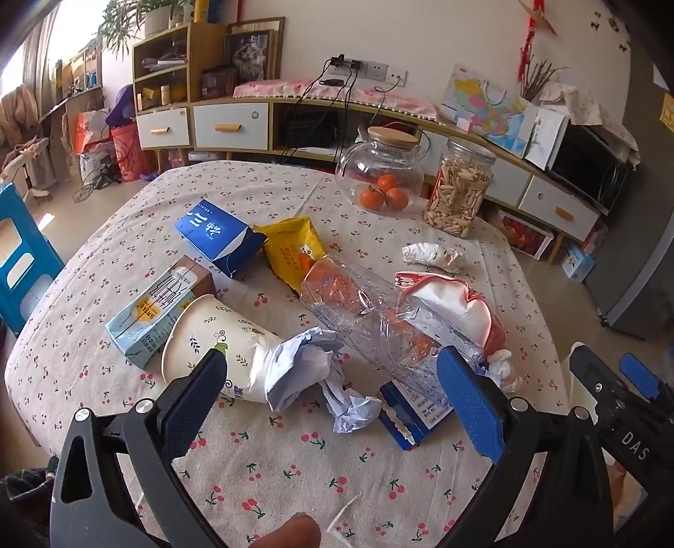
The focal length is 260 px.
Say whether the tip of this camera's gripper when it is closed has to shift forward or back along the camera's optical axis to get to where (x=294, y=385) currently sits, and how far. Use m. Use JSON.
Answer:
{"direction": "forward", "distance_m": 0.027}

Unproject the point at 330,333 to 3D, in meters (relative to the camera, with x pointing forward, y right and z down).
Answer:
(0.174, -0.001, 0.037)

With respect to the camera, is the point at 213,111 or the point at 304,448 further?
the point at 213,111

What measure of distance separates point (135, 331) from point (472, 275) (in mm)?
402

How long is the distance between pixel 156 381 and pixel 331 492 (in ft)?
0.566

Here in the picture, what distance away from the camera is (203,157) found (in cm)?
97.8

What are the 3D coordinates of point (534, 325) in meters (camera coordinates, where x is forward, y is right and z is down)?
(0.282, 0.287, 0.066)

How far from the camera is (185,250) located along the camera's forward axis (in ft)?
0.984

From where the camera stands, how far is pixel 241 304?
251 millimetres

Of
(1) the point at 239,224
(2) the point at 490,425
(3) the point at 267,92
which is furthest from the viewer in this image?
(3) the point at 267,92

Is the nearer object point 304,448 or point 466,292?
point 304,448

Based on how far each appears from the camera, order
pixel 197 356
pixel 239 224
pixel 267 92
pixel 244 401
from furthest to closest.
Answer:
1. pixel 267 92
2. pixel 239 224
3. pixel 244 401
4. pixel 197 356

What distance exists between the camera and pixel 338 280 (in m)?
0.206

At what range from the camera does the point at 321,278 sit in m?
0.207

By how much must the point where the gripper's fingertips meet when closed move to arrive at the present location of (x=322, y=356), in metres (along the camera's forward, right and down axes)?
(0.032, -0.006, 0.015)

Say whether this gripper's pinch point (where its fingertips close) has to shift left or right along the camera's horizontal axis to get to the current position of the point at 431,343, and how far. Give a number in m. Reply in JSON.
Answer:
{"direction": "right", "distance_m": 0.073}

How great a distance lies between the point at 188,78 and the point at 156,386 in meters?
1.143

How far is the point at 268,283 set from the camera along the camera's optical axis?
0.275 metres

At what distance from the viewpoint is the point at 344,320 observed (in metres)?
0.194

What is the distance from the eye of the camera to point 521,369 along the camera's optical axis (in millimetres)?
227

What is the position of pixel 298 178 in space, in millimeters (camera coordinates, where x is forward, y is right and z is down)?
(454, -63, -185)

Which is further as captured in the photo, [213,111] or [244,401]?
[213,111]

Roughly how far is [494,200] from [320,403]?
3.317 feet

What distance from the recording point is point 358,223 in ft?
1.247

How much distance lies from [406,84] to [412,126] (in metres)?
0.350

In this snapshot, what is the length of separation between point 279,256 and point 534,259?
1239mm

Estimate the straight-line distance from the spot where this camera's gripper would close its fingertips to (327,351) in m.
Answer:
0.052
